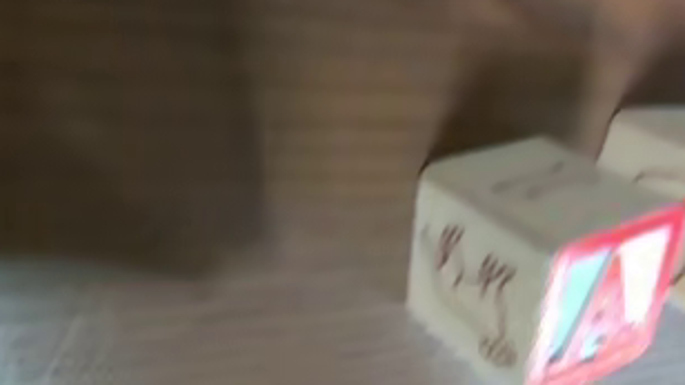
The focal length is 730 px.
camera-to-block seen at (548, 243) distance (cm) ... 10.2
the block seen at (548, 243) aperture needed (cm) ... 4.3
